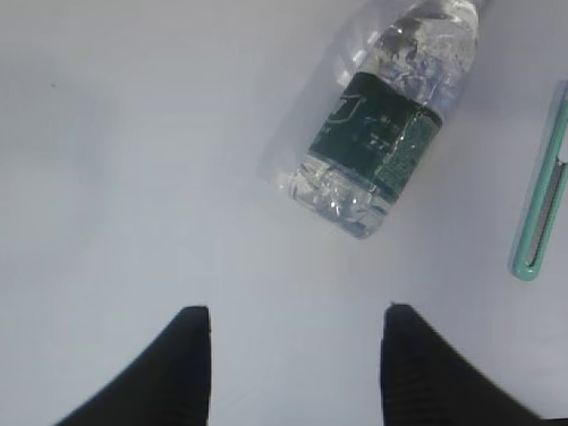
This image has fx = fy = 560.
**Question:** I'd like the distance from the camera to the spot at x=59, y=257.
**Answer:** Approx. 14.3 in.

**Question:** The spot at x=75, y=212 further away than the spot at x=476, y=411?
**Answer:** Yes.

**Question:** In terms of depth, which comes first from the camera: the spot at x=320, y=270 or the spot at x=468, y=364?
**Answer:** The spot at x=468, y=364.

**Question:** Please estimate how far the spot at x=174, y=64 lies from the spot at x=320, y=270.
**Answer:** Approx. 6.5 in.

